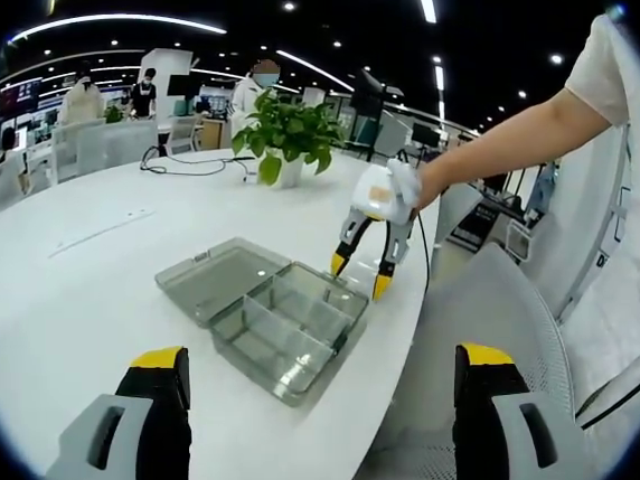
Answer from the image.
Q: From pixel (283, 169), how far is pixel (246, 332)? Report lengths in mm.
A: 553 mm
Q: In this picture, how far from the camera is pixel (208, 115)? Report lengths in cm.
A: 415.9 cm
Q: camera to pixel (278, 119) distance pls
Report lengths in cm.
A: 63.6 cm
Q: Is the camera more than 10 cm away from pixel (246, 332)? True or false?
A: True
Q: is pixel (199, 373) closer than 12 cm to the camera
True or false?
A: False
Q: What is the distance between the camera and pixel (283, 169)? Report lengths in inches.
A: 27.4 in
